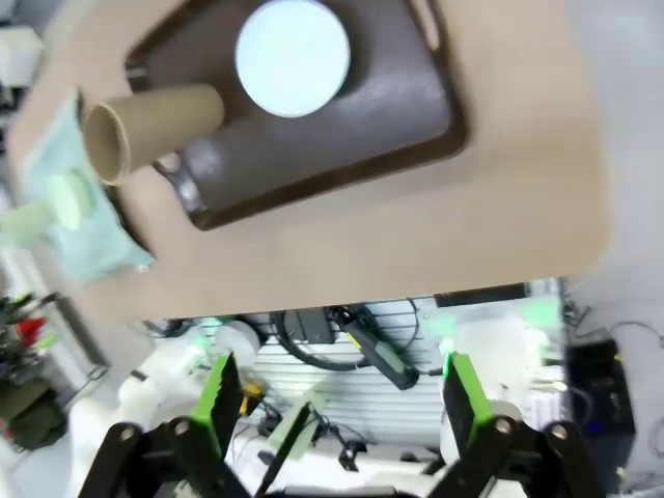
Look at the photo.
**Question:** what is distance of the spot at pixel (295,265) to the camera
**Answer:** 50.8cm.

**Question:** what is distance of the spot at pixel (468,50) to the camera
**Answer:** 30.1cm.

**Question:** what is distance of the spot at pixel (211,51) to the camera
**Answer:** 39.5cm.

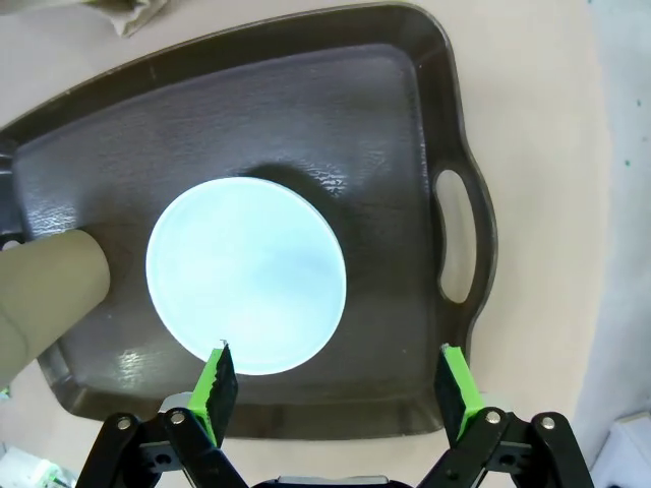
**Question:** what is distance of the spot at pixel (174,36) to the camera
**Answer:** 21.1cm.

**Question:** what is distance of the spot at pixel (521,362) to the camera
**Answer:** 25.7cm.

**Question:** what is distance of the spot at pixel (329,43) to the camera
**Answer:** 20.0cm.

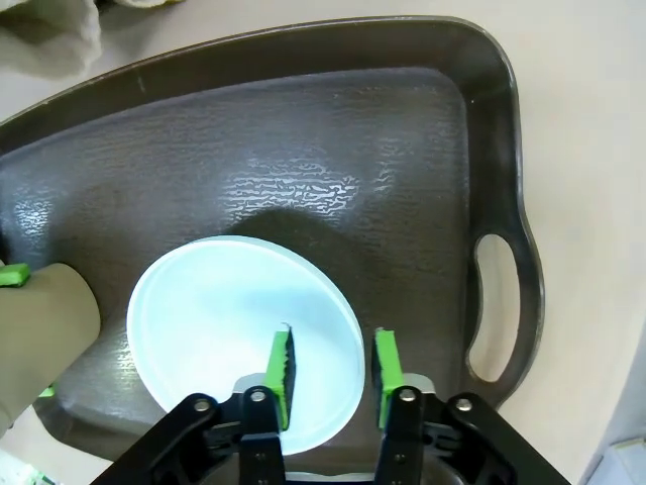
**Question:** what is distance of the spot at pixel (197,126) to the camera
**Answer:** 18.3cm.

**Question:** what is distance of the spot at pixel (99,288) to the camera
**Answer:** 22.1cm.

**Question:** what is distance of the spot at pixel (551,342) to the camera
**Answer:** 19.4cm.

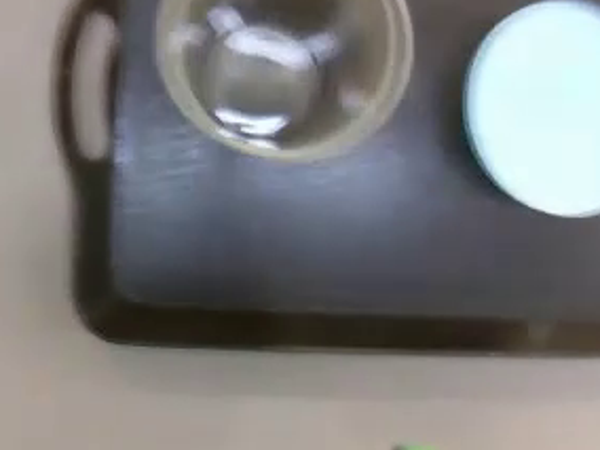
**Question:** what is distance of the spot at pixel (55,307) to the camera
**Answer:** 43.1cm.

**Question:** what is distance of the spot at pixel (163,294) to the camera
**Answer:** 43.5cm.

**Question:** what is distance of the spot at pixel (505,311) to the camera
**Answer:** 46.2cm.

